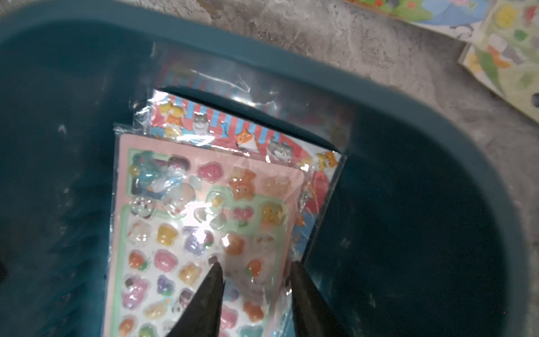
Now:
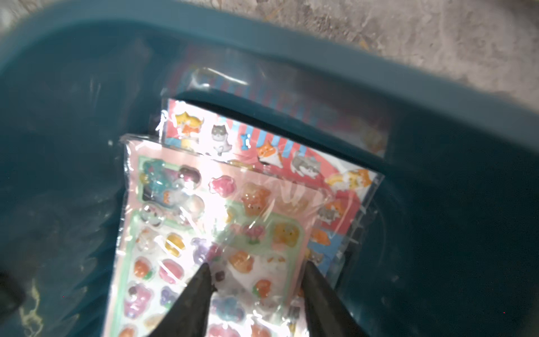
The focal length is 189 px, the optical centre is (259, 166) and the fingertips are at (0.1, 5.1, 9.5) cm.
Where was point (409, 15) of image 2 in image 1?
[327, 31]
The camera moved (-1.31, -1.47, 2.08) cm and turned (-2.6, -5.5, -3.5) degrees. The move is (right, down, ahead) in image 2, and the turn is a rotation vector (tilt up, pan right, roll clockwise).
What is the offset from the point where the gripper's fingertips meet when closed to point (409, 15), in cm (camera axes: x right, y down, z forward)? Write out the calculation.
In image 1: (327, 31)
Lens distortion: small
Without the rotation = (327, 31) rotated by (2.6, 5.5, 3.5) degrees = (360, 17)
Disparity in x = 360 − 409 = -49 px
Pixels from centre = 360 − 259 = 101 px
Depth = (focal length × move right − pixels from centre × move ahead) / disparity = (189 × (-1.31) − 101 × 2.08) / (-49) = (-247.59 − 210.08) / (-49) = -457.67 / (-49) = 9.3 cm
Right of the camera ≈ 7.5 cm
Down from the camera ≈ -7.0 cm
Offset = (right, down, depth) − fingertips = (7.5, -7.0, 9.3) − (0.1, 5.1, 9.5) = (7.4, -12.1, -0.2) cm
Would closing now pinch that exact spot? no
